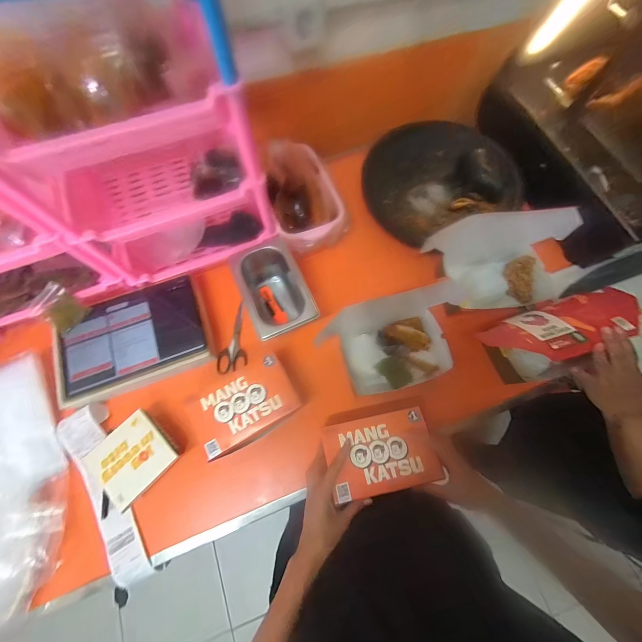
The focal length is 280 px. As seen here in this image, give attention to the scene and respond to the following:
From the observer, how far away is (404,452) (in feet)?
1.442

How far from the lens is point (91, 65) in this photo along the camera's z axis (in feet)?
1.030

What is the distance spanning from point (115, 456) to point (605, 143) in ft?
3.355

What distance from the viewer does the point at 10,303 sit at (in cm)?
55.2

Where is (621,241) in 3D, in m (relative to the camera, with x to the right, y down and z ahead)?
(0.572, -0.151, 0.531)

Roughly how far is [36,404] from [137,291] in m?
0.267

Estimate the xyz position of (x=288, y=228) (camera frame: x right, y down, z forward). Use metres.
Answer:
(-0.068, -0.194, 0.583)

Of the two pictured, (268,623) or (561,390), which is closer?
(268,623)

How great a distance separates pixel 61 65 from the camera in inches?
12.14

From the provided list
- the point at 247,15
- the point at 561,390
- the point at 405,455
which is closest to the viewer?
the point at 405,455

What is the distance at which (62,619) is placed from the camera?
1.102 meters

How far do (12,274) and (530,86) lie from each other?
44.65 inches

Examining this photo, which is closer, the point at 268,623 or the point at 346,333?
the point at 268,623

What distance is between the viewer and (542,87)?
566mm

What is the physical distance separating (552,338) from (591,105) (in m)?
0.450

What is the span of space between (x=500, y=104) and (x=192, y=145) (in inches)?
27.73

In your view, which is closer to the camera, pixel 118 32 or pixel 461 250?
pixel 118 32

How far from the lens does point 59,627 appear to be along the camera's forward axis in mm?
1102

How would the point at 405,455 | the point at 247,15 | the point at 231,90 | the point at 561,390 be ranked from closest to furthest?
the point at 231,90 < the point at 405,455 < the point at 247,15 < the point at 561,390

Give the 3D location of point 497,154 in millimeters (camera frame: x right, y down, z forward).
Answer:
(391, -370, 619)

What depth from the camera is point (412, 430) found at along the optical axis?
45.1 centimetres

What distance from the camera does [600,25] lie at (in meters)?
0.457

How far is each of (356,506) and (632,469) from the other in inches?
17.61
